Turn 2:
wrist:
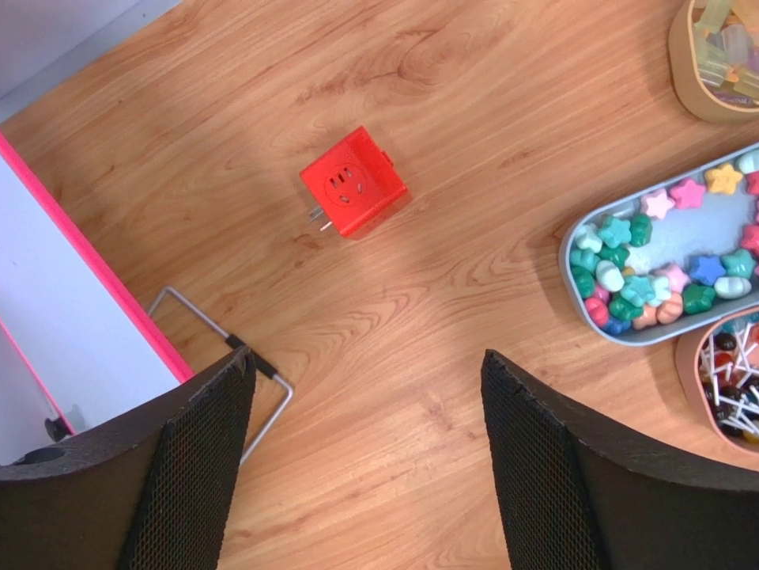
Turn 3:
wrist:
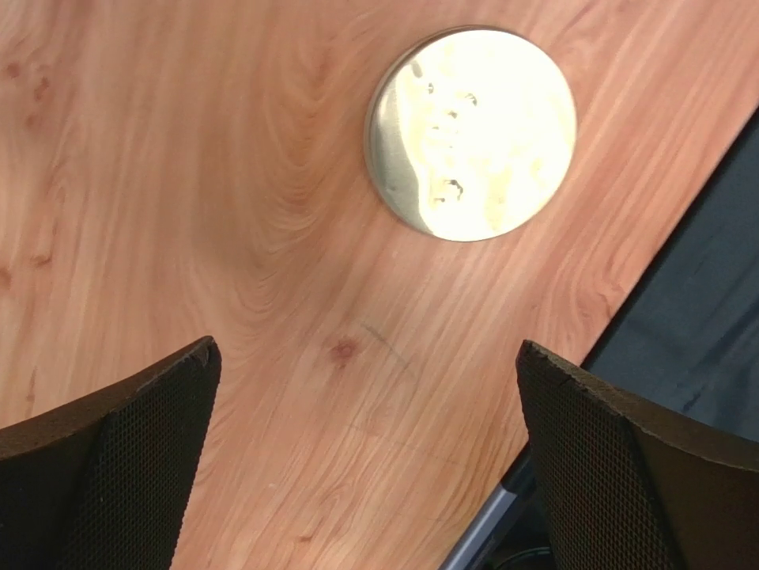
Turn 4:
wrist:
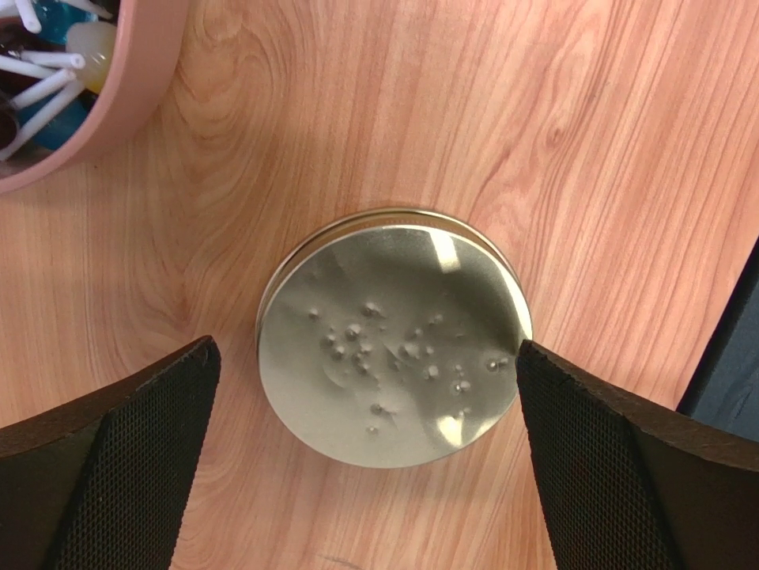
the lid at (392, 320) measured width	0.081 metres.
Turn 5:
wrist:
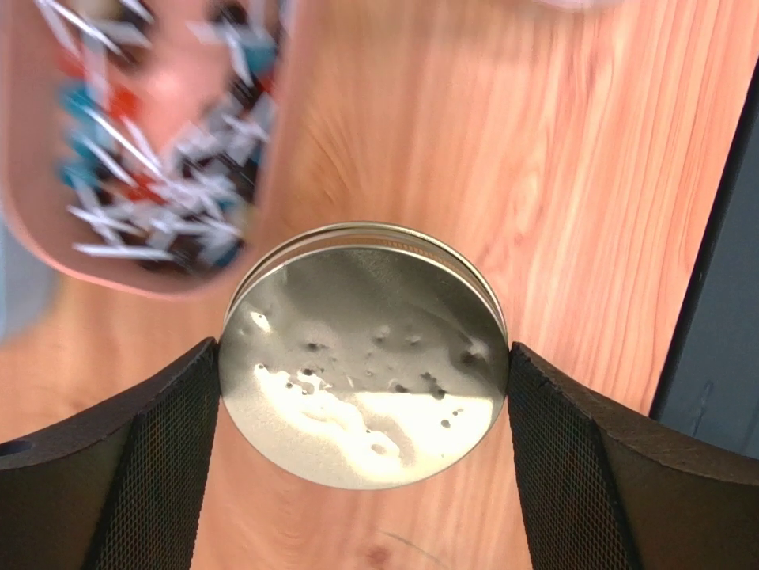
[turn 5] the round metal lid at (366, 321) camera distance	0.128 metres.
